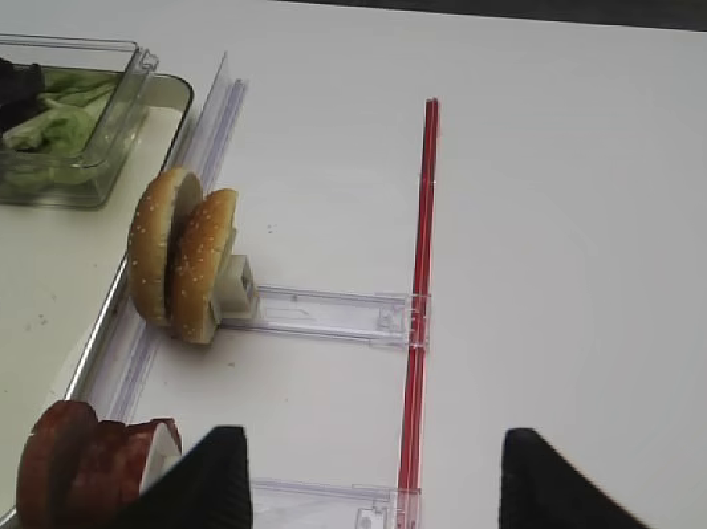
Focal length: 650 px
Which direction and how far sideways to align the fingertips with the patties at (88, 477) in mm? Number only. Use signs: + is right.

-126

How much distance separates the camera from the patties at (88, 477) in mm? Number only.

288

